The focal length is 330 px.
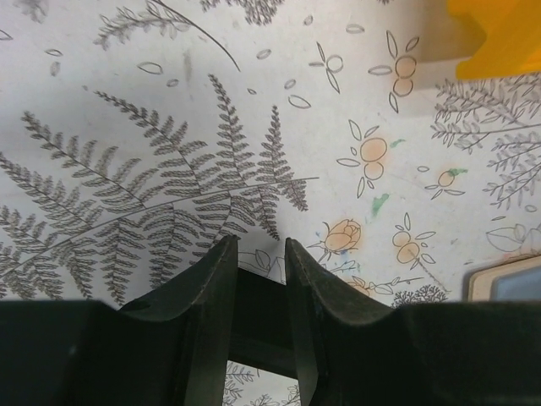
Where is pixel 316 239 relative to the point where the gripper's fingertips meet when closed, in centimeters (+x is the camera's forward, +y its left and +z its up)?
(1.3, -2.7, 0.2)

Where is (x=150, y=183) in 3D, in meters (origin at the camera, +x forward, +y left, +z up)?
(0.140, 0.048, 0.009)

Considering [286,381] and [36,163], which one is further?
[286,381]

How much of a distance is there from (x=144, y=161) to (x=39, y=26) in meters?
0.06

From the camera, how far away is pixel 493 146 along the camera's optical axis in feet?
0.52

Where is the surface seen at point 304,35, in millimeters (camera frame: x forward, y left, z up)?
(129, -16, 67)

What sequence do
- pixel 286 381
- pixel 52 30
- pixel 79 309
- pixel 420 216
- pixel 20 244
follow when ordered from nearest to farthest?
pixel 79 309
pixel 52 30
pixel 20 244
pixel 420 216
pixel 286 381

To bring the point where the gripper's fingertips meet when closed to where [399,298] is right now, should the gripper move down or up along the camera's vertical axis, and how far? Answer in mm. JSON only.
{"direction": "down", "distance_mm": 33}

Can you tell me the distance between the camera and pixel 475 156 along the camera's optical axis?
0.523 ft

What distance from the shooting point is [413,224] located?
0.17 metres

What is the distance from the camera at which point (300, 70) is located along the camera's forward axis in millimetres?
134

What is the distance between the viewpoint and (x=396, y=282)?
0.18 meters

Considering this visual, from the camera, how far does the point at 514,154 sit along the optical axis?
16.2 centimetres

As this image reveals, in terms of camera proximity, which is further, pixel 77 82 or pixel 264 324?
pixel 264 324

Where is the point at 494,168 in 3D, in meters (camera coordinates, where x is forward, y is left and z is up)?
(0.163, -0.115, 0.018)

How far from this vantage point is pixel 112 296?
0.16 metres

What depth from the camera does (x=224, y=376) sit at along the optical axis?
0.11 meters

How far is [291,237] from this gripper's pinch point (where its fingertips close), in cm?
1.8

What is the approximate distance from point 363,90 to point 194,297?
0.360 ft

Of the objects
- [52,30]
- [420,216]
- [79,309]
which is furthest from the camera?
[420,216]

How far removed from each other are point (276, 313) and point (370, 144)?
0.10 metres

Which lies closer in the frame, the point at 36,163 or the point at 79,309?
the point at 79,309

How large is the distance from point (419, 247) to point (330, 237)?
51 mm

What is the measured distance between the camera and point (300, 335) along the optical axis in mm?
95

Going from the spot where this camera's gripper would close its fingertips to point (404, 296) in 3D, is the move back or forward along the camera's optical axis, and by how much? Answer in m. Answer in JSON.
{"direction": "forward", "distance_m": 0.034}

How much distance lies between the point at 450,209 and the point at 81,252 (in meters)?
0.18

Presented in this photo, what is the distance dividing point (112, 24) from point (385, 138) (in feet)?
0.39
